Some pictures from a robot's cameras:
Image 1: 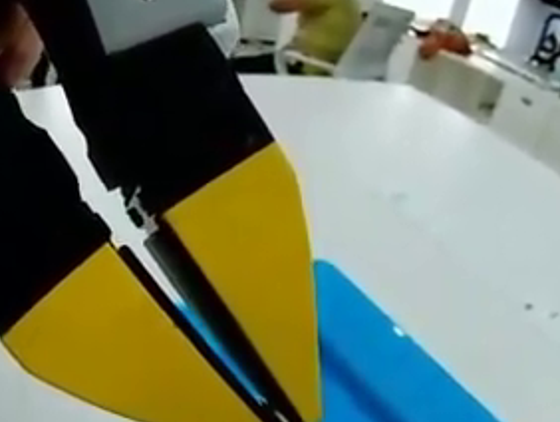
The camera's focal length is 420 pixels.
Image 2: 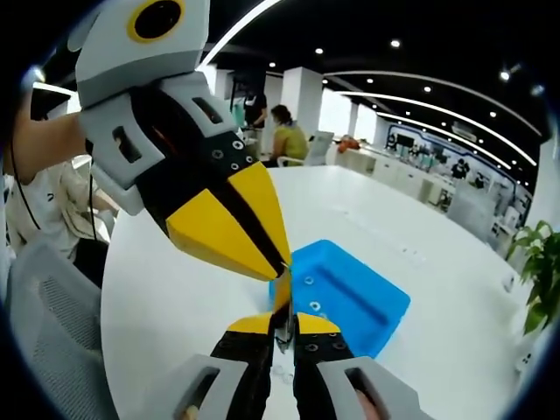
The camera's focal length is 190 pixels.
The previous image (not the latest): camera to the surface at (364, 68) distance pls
181.8 cm
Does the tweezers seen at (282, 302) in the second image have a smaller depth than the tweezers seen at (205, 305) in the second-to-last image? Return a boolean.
false
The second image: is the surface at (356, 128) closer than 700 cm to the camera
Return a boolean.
true
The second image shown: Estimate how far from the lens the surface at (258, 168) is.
7.7 cm
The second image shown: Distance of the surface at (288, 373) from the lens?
15.1 cm
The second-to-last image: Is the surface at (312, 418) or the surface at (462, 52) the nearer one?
the surface at (312, 418)
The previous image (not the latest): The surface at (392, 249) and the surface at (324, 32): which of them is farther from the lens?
the surface at (324, 32)
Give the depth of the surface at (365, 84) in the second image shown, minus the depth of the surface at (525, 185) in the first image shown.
254.5 cm
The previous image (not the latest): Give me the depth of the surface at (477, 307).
34.5 cm
